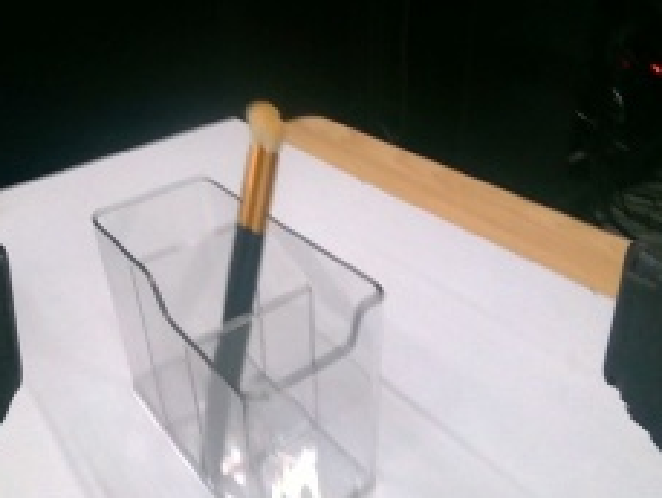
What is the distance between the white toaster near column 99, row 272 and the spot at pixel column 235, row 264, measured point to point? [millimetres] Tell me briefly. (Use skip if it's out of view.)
skip

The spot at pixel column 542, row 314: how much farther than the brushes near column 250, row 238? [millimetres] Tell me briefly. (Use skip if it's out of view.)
Looks like 104 mm.

